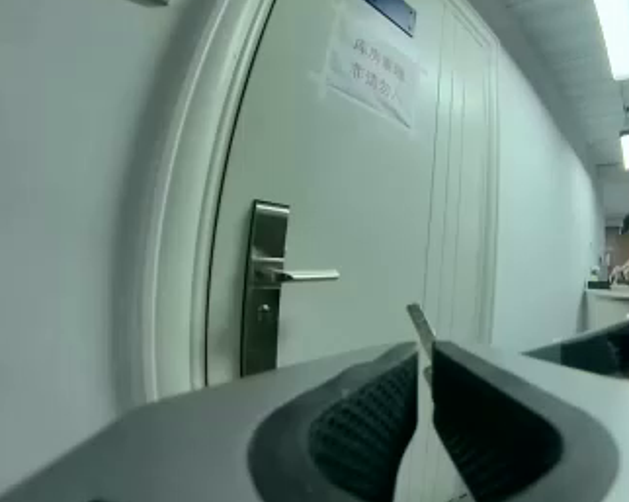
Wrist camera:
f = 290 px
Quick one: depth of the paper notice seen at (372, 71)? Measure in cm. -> 66.8
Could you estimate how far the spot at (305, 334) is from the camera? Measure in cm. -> 64.1
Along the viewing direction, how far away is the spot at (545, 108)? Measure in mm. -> 1375
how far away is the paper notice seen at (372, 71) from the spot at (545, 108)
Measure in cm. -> 159.6
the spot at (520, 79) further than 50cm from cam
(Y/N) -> Y
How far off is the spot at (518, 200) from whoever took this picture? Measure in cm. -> 115.1
